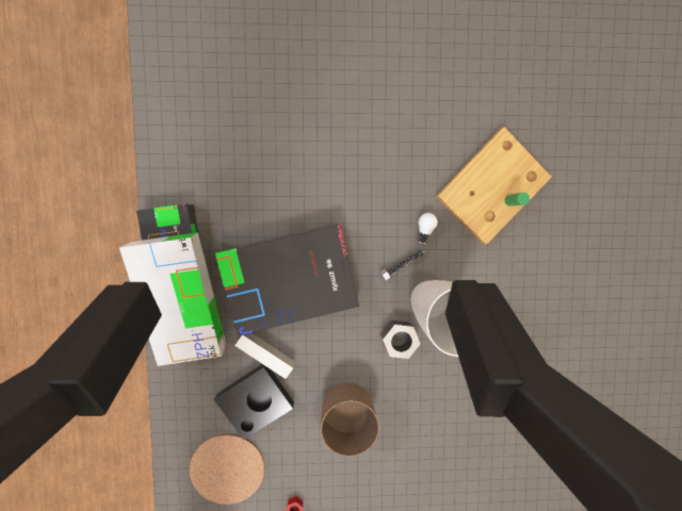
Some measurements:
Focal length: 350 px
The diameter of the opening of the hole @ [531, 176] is 0.5 inches.
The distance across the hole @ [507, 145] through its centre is 0.5 inches.
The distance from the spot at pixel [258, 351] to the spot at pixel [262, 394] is 2.4 inches.
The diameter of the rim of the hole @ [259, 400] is 1.2 inches.
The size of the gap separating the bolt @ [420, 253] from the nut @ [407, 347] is 1.9 inches.
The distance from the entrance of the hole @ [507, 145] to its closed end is 0.3 inches.
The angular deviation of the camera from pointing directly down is 6 degrees.
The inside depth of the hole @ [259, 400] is 0.5 inches.
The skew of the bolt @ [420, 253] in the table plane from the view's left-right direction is 32 degrees.
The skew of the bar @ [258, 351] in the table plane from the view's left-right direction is 36 degrees.
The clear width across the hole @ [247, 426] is 0.6 inches.
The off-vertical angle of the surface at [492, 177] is 90 degrees.
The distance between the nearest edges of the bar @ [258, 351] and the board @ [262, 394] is 0.2 inches.
